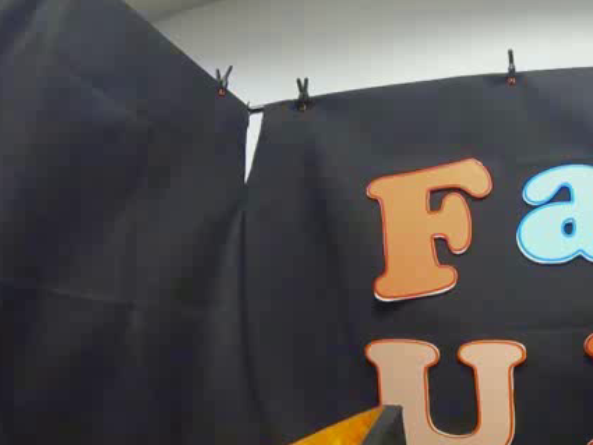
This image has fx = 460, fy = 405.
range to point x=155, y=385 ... 770 mm.
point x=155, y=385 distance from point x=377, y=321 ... 481 mm.
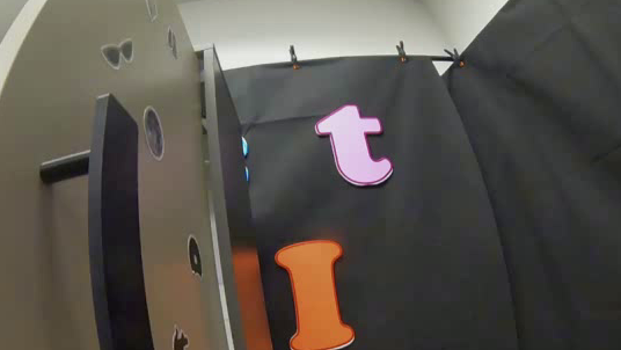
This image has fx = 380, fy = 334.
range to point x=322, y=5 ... 2226 mm.
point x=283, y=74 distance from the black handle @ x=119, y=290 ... 1249 mm.
